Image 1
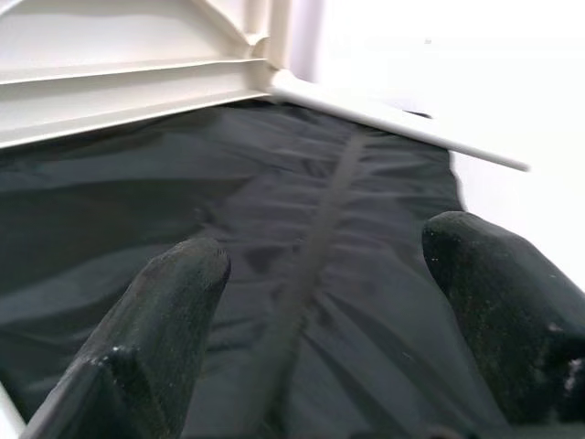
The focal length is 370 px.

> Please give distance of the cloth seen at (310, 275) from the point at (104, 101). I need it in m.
About 0.285 metres
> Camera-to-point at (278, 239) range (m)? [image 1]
About 0.259 metres
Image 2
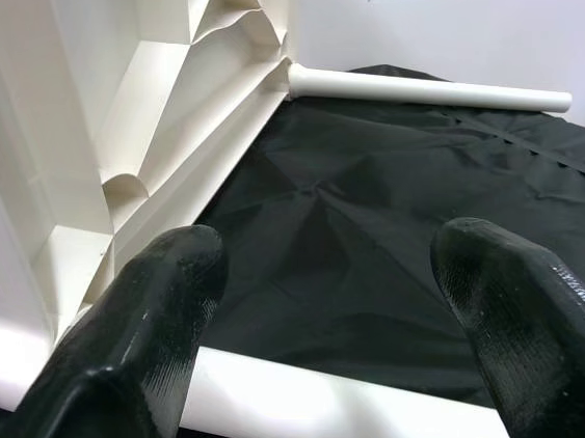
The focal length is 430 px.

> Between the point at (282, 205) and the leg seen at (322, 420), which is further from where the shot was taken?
The point at (282, 205)
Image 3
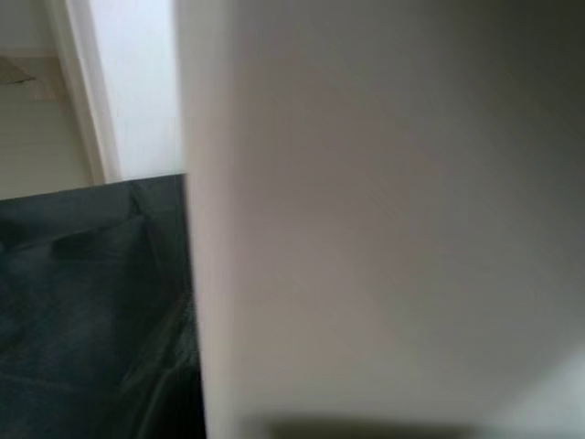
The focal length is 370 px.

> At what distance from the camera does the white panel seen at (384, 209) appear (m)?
About 0.031 metres
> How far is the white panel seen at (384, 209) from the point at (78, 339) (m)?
About 0.112 metres
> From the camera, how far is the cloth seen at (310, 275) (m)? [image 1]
About 0.229 metres
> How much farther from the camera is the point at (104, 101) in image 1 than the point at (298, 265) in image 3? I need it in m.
0.332 metres
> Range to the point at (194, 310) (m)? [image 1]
About 0.077 metres
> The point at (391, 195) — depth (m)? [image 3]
About 0.031 metres
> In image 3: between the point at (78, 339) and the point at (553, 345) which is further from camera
The point at (78, 339)
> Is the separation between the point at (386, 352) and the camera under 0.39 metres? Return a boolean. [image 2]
True
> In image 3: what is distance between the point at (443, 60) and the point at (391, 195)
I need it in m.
About 0.011 metres
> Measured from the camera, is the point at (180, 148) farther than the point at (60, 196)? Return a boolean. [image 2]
True
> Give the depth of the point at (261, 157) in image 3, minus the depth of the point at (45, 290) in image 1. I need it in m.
-0.168 metres
